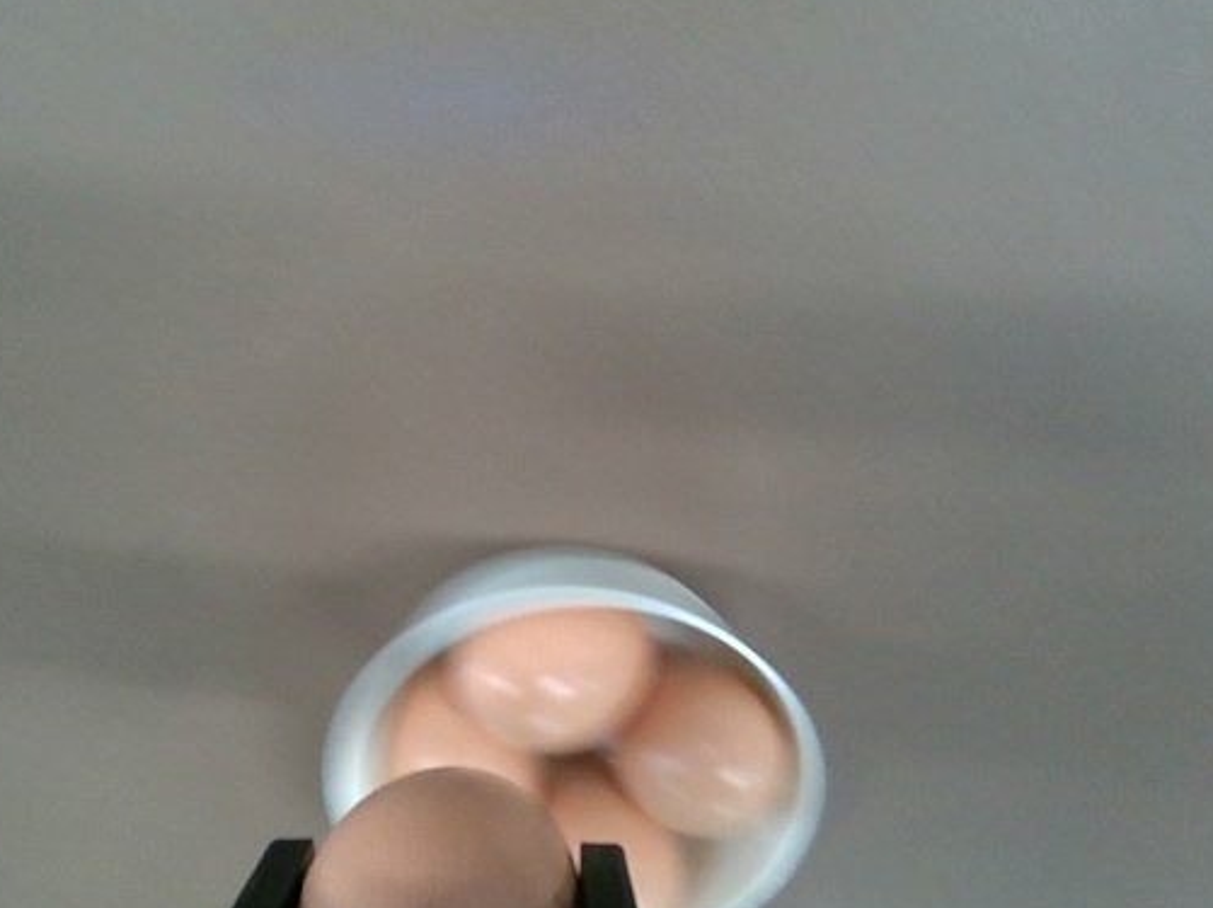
### What's the biggest dimension of the egg seen at (550, 681)? Say it as you would aloud.
Fifty millimetres.

### I need the width of the egg seen at (550, 681). Say it as you would aloud.
Thirty-four millimetres.

### How far away from the viewer does the white bowl sit? Say it as you would aloud.
Two hundred forty-four millimetres.

### Estimate depth: the egg seen at (550, 681). Say it as you would aloud.
Two hundred thirteen millimetres.

